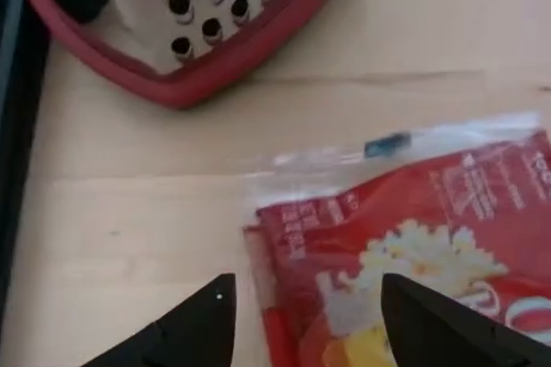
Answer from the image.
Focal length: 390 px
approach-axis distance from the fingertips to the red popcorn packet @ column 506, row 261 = 1.9 centimetres
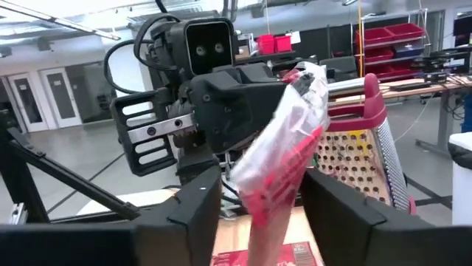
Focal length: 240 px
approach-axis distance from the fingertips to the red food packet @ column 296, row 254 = 20.0 centimetres
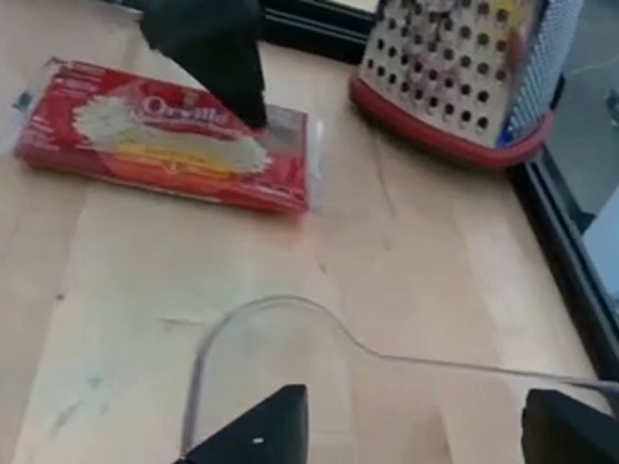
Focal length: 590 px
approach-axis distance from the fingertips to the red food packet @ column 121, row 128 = 25.3 centimetres
